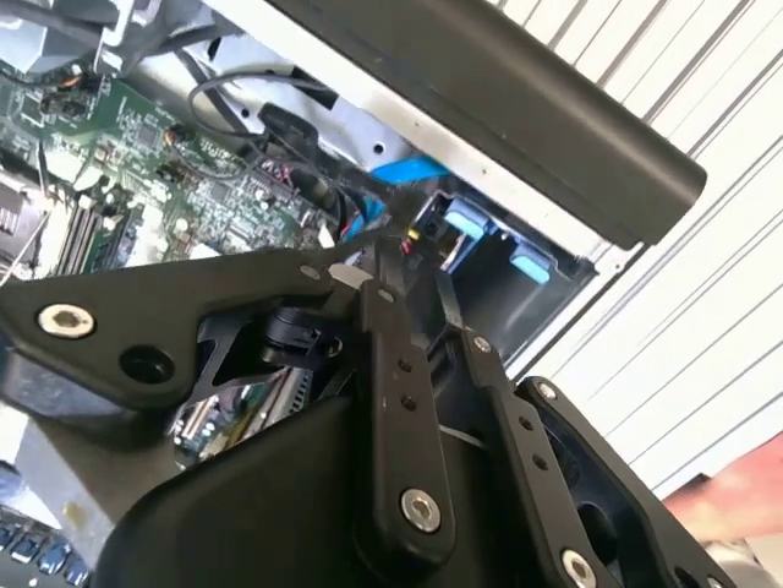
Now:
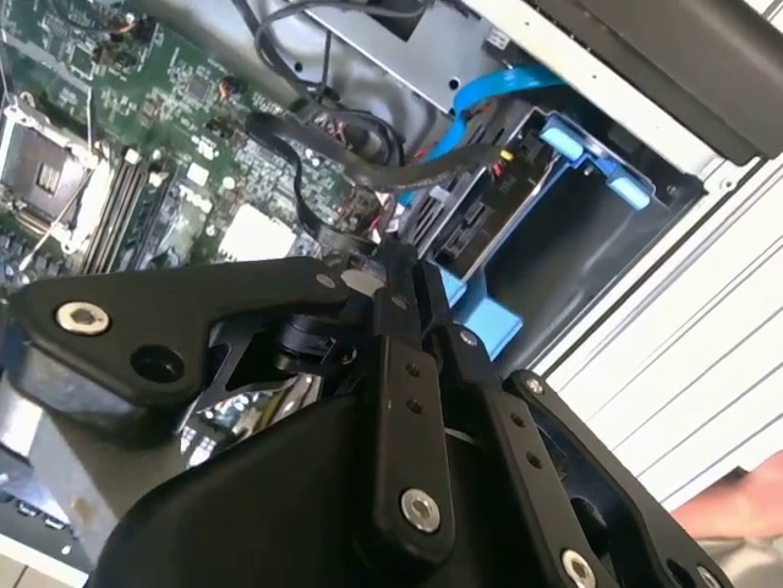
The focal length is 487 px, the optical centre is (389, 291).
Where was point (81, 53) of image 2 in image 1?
[30, 102]
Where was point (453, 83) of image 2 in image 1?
[378, 148]
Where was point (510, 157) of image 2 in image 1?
[417, 236]
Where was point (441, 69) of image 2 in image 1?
[365, 135]
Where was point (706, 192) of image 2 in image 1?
[597, 273]
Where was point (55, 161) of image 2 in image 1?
[12, 204]
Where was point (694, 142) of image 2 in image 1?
[582, 228]
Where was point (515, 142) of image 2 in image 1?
[423, 221]
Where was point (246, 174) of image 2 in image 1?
[199, 215]
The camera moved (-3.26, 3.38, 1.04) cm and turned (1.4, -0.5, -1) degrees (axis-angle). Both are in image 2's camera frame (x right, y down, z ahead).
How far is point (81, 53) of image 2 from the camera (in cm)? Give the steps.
Match in image 1: (30, 102)
Lens distortion: small
Without the rotation = (30, 102) rotated by (-1.4, 0.5, 1) degrees = (43, 111)
Shift in y = 111 - 53 = 58 px
Pixels from centre = 111 - 291 = -180 px
Depth = (focal length × move down - pixels from centre × move ahead) / shift = (487 × 3.38 - (-180) × 1.04) / 58 = (1646.06 - (-187.2)) / 58 = 1833.26 / 58 = 31.6 cm
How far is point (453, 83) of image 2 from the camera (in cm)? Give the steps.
Match in image 1: (378, 148)
Lens distortion: small
Without the rotation = (378, 148) rotated by (-1.4, 0.5, 1) degrees = (385, 161)
Shift in y = 161 - 83 = 78 px
Pixels from centre = 161 - 291 = -130 px
Depth = (focal length × move down - pixels from centre × move ahead) / shift = (487 × 3.38 - (-130) × 1.04) / 78 = (1646.06 - (-135.2)) / 78 = 1781.26 / 78 = 22.8 cm
